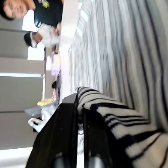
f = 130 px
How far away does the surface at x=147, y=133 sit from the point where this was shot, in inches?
2.9 inches
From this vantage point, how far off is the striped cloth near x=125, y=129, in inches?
2.9 inches
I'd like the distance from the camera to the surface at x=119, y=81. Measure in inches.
5.6 inches
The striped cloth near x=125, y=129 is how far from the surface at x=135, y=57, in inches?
2.8 inches
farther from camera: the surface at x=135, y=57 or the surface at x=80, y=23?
the surface at x=80, y=23
